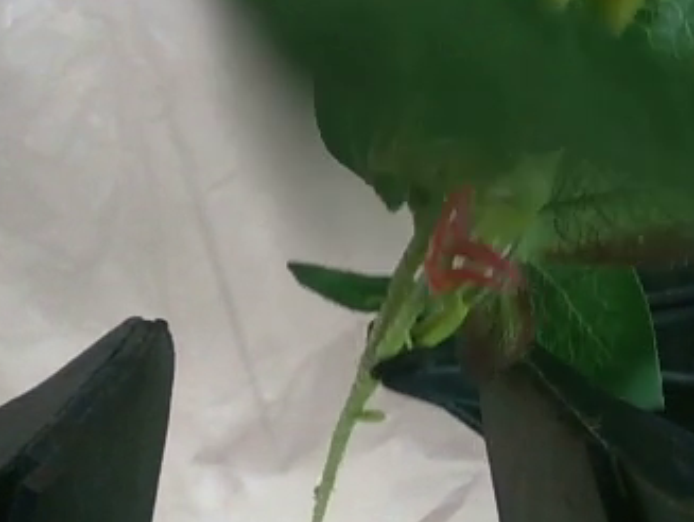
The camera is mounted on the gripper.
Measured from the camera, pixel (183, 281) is 413 millimeters away.
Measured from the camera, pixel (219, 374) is 430 millimeters away.
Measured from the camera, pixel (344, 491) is 465 millimeters away.
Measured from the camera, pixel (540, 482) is 105 millimeters away.
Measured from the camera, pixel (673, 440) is 90 millimeters away.
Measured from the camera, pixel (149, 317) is 400 millimeters away.
